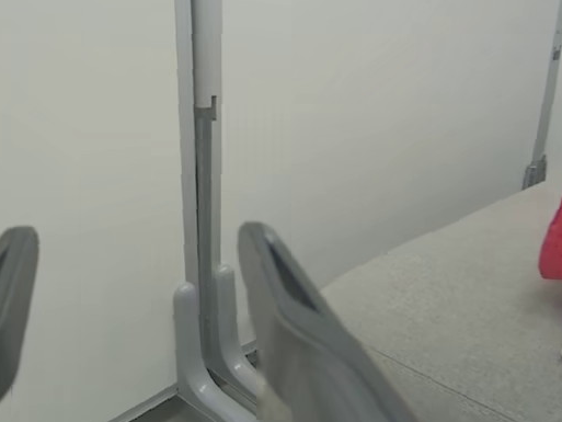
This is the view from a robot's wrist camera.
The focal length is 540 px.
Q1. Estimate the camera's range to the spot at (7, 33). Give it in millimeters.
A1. 484 millimeters

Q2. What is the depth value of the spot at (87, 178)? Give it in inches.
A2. 23.5 inches

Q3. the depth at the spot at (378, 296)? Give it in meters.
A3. 0.547 meters

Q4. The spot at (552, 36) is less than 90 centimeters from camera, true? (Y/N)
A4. N

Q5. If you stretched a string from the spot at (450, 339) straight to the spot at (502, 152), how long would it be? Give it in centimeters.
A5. 109.4 centimeters

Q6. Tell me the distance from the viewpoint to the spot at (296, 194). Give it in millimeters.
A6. 909 millimeters

